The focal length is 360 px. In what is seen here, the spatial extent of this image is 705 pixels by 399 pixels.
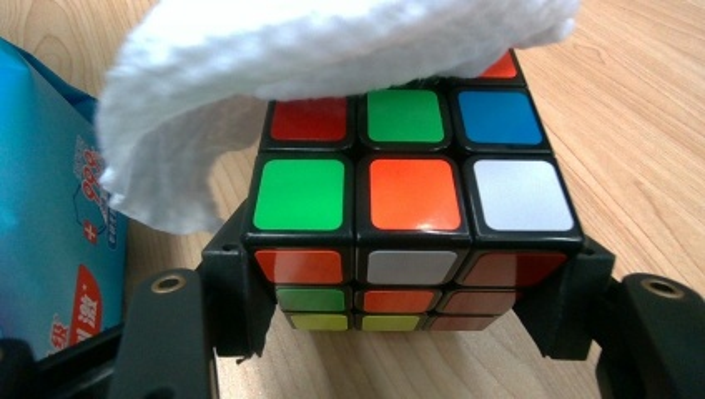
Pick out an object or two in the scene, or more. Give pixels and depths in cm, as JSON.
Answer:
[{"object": "puzzle cube", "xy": [411, 200], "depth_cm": 6.5}]

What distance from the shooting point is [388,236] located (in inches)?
2.41

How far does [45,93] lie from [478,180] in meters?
0.127

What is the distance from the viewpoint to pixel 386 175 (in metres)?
0.068

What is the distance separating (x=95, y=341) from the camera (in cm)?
6.1

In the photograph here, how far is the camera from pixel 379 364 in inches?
4.54

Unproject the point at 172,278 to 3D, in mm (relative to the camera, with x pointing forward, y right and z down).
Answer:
(66, -33, 15)

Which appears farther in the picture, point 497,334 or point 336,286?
point 497,334

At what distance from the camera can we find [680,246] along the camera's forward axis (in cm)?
14.0

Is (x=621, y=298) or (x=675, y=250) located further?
(x=675, y=250)

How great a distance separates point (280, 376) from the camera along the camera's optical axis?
113 mm

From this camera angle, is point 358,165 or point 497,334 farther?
point 497,334

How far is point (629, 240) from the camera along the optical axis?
0.141 metres

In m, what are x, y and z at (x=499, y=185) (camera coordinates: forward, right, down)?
(0.067, 0.027, -0.003)

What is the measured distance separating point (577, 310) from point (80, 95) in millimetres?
171

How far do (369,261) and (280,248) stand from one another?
0.016 metres

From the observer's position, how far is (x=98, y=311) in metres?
0.103
